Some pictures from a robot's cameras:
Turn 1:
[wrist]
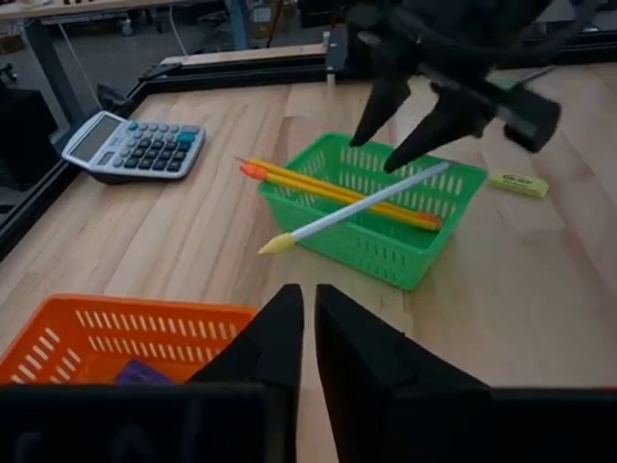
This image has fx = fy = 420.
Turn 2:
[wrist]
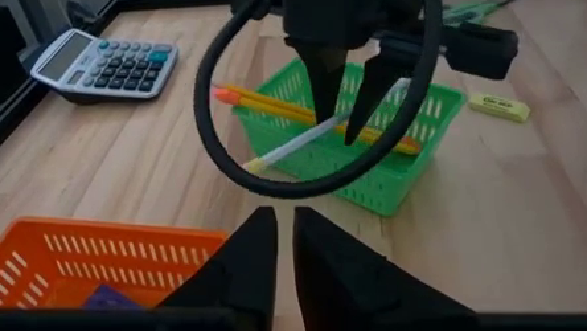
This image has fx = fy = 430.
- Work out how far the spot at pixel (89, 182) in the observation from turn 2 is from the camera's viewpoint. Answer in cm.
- 37.3 cm from the camera.
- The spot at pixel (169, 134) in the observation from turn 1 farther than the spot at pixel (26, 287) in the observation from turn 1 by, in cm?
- The spot at pixel (169, 134) in the observation from turn 1 sits 16.6 cm further back.
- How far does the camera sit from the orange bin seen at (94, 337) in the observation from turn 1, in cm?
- It's 28.2 cm away.
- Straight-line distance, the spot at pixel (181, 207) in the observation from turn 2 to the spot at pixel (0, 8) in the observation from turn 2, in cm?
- Just about 220.5 cm.
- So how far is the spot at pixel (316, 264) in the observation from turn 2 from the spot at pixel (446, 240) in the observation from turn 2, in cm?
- Somewhere around 25.1 cm.
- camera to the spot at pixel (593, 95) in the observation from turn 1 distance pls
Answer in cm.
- Somewhere near 54.0 cm.
